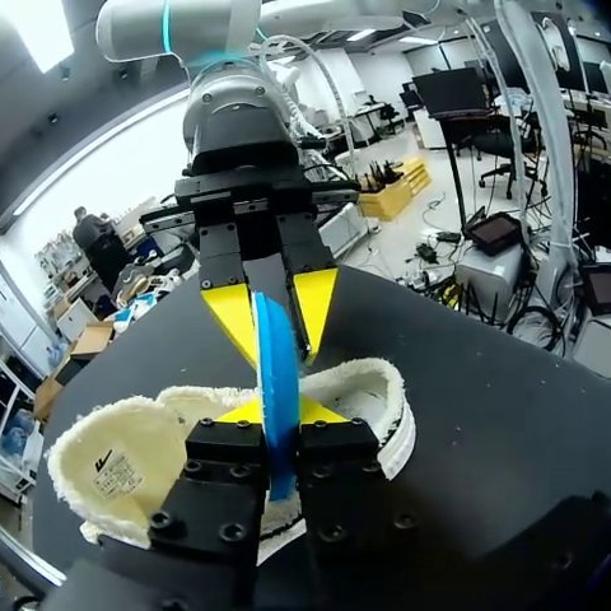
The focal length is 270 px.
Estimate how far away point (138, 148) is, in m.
3.416
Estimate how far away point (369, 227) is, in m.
1.926
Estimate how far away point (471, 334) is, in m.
0.178
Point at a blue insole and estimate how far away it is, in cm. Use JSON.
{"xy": [278, 336], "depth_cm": 8.4}
